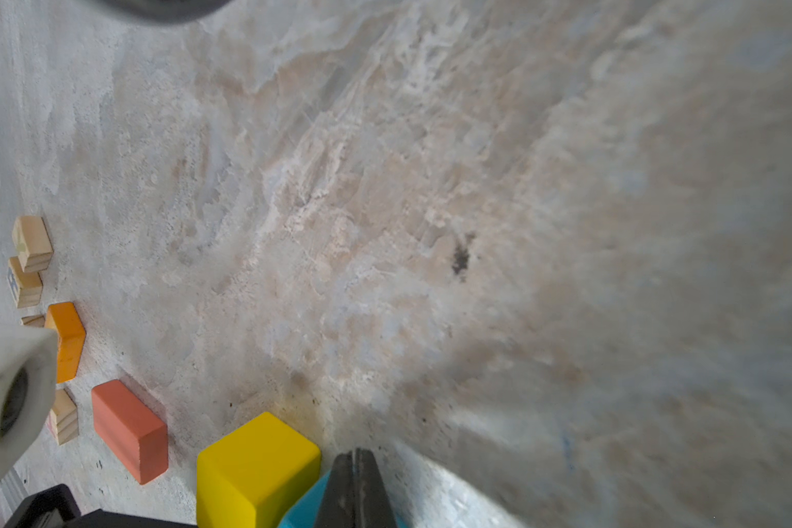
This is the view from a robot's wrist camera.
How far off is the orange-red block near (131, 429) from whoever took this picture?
~18.9 centimetres
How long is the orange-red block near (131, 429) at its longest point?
~6.7 centimetres
